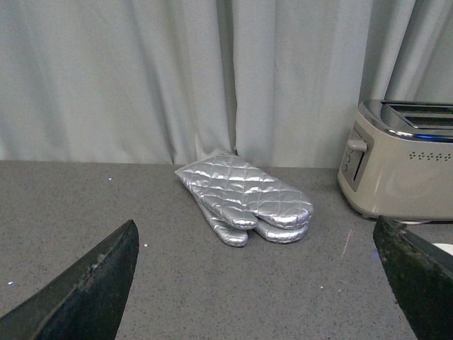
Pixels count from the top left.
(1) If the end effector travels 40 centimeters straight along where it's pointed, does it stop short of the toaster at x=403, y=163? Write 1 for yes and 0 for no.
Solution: 0
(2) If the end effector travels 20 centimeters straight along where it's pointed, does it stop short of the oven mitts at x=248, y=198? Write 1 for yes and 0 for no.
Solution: 1
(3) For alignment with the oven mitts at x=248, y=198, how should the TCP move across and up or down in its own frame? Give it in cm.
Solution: 3.3 to the right, 23.8 down
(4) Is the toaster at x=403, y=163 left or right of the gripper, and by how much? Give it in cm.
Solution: 27.6 to the right
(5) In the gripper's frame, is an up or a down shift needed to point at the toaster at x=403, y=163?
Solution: down
